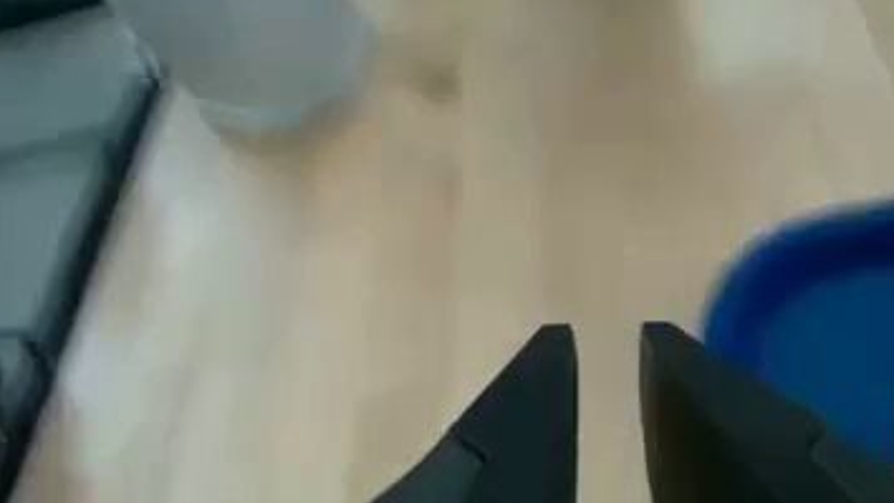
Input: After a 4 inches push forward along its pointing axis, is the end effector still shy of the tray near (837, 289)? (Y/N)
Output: Y
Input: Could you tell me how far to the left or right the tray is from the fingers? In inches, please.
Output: 4.6 to the right
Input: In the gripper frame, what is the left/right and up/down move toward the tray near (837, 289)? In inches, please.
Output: 4.6 to the right, then 3.7 down
